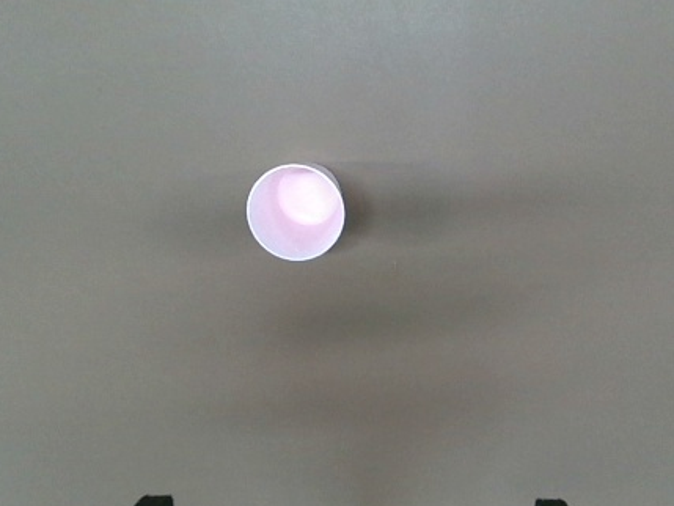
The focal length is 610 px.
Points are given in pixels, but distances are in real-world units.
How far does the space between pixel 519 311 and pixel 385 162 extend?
192 millimetres

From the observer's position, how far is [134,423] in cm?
63.8

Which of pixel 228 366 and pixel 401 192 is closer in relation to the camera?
pixel 401 192

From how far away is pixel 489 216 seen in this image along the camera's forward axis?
55.0cm

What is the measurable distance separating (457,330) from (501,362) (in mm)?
56

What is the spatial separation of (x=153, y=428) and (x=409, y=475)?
0.271m

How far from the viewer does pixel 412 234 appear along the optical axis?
0.561 metres

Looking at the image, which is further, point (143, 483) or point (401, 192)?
point (143, 483)

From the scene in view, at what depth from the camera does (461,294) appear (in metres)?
0.573

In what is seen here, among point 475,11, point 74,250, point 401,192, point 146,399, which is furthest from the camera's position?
point 146,399

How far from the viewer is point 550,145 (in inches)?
20.78

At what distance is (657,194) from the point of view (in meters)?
0.531

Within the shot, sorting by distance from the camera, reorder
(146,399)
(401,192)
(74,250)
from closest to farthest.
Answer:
(401,192) → (74,250) → (146,399)

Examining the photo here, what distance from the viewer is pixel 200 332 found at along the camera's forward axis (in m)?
0.605

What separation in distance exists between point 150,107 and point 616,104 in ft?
1.327

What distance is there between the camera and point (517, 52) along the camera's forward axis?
0.510 metres

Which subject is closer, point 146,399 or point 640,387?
point 640,387

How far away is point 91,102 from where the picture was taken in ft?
1.809

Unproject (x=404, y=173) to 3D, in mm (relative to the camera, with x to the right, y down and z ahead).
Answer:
(61, -71, 546)

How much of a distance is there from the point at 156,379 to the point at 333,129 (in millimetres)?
305

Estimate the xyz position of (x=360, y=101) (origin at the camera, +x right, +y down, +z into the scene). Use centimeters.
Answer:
(2.1, -13.0, 53.3)

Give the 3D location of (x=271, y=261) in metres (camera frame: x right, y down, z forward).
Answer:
(-0.060, 0.009, 0.579)

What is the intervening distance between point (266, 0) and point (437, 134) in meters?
0.179
